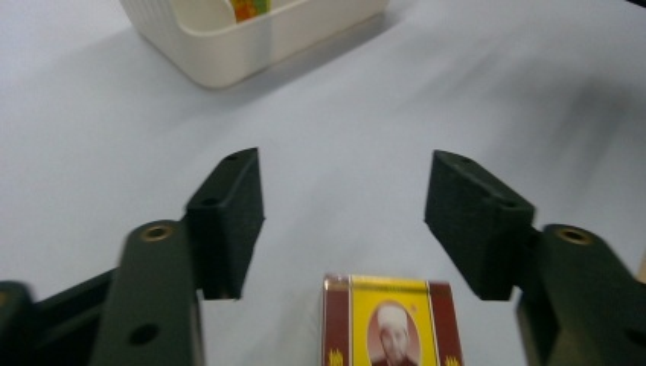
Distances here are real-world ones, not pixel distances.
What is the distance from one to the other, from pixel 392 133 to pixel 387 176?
39 mm

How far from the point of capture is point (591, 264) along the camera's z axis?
0.06 m

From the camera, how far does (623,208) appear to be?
22.1 cm

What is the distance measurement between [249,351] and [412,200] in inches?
4.92

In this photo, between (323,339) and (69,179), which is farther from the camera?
(69,179)

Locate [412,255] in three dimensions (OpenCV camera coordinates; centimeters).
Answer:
(5.0, 4.1, 18.6)

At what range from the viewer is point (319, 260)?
0.588 feet

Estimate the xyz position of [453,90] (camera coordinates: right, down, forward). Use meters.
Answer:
(0.108, -0.077, 0.274)

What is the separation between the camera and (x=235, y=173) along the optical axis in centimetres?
9.3

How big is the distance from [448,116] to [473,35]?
0.416 feet

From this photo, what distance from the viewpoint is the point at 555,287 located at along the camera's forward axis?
6.0 centimetres

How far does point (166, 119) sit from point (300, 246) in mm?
132

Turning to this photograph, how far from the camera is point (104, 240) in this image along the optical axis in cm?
17.4

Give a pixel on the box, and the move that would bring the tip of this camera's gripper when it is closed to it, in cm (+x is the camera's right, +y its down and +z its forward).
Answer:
(389,324), offset (1.8, 5.8, 2.9)

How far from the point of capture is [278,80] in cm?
26.2

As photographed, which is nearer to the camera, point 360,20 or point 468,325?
point 468,325

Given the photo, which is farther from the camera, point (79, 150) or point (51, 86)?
point (51, 86)

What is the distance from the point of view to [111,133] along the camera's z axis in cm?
21.7
